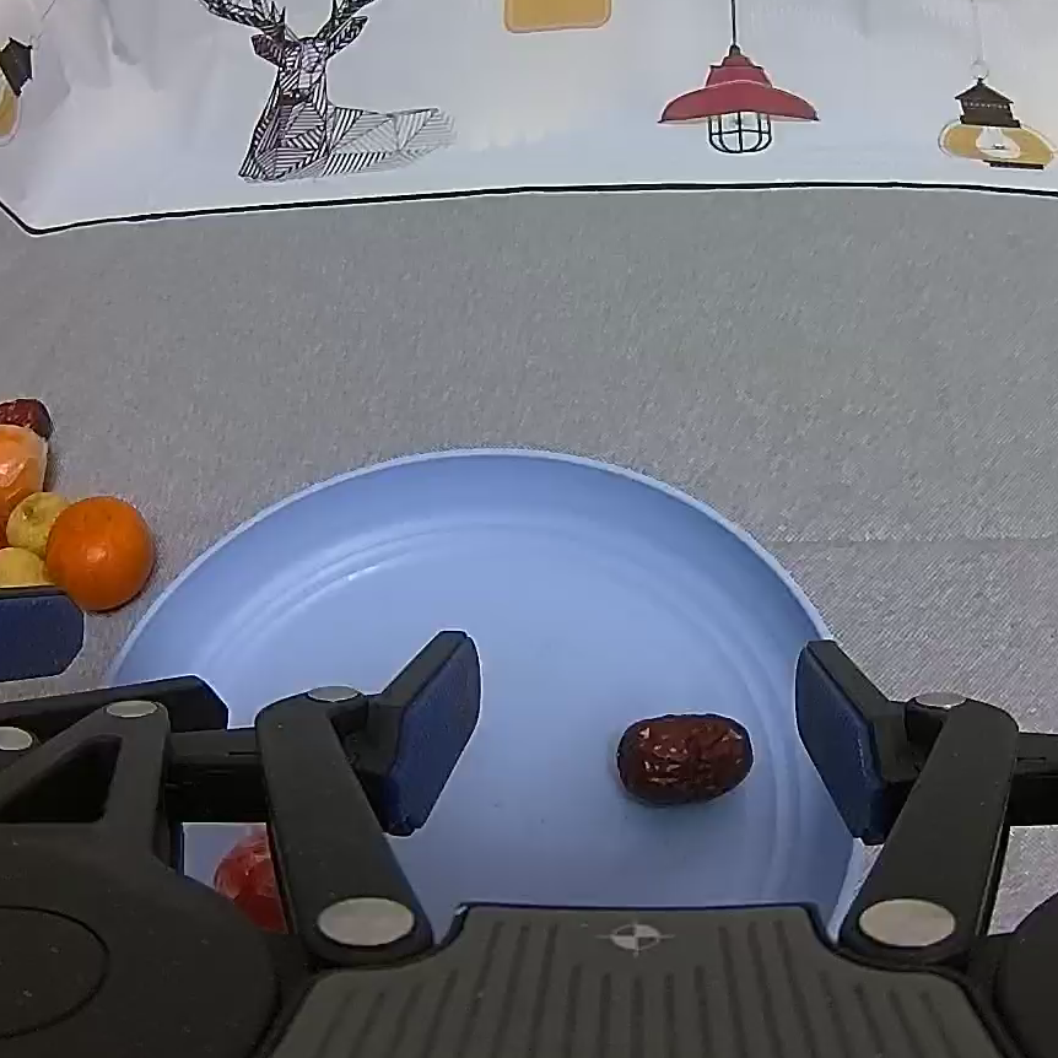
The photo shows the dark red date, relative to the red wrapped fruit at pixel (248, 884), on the right.
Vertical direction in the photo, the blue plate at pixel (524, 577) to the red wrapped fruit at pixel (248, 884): down.
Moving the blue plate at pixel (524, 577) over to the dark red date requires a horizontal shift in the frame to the right.
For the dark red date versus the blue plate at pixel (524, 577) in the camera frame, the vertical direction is down.
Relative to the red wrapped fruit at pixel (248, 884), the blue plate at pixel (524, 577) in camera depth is farther.
